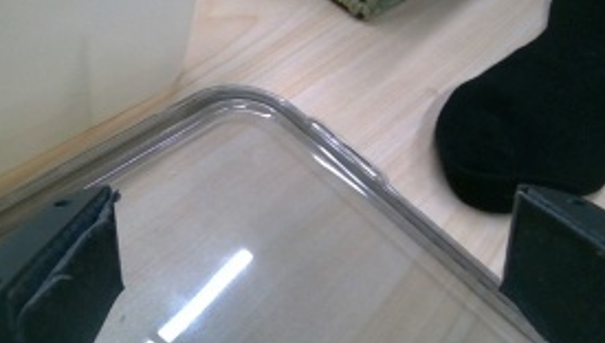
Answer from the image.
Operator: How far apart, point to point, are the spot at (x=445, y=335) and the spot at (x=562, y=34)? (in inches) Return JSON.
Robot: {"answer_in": 8.7}
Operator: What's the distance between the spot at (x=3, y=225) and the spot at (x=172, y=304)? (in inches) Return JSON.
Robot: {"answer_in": 2.3}
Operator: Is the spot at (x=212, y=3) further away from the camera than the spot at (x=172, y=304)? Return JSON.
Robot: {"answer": true}
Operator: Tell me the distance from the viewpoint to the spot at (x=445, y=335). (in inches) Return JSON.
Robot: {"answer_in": 6.4}
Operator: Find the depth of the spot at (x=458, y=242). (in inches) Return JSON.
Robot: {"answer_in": 7.4}
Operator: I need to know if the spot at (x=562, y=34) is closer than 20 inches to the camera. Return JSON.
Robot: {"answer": true}
